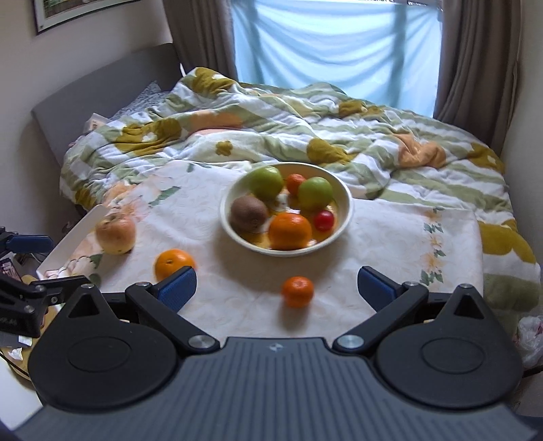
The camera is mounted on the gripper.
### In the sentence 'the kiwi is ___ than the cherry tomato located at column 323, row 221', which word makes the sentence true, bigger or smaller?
bigger

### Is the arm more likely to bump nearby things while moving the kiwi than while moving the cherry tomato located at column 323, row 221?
yes

